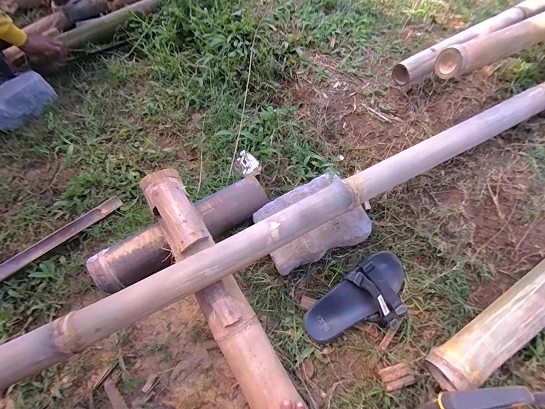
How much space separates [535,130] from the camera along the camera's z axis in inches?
27.49

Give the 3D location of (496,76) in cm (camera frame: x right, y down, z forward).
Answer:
(66.8, -38.2, 78.4)

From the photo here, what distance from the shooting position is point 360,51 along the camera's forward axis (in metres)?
0.880

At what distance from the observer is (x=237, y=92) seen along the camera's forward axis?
901mm

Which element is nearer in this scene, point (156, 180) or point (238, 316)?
point (238, 316)

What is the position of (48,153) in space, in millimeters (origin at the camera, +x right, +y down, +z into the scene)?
(-700, -159, 822)

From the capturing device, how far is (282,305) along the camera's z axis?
0.642 metres

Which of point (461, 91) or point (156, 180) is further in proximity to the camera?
point (461, 91)

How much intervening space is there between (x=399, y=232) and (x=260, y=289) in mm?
372

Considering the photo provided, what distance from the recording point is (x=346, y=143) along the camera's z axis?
76.7 centimetres

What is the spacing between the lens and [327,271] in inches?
26.18

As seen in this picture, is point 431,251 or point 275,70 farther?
point 275,70

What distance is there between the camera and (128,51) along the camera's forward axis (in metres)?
1.017

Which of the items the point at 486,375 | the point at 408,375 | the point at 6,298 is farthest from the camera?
the point at 6,298

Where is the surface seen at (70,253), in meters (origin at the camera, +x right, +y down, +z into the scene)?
(-0.539, 0.130, 0.704)

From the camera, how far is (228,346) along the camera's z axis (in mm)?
497

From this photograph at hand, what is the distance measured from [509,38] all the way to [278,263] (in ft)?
2.455

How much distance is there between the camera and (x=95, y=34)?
1025 mm

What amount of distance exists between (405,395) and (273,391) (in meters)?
0.301

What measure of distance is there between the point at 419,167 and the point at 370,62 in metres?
0.482

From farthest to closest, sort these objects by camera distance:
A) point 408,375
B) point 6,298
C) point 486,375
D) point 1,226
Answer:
point 1,226 → point 6,298 → point 408,375 → point 486,375

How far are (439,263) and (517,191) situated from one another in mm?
263

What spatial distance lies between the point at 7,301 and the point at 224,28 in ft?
3.406
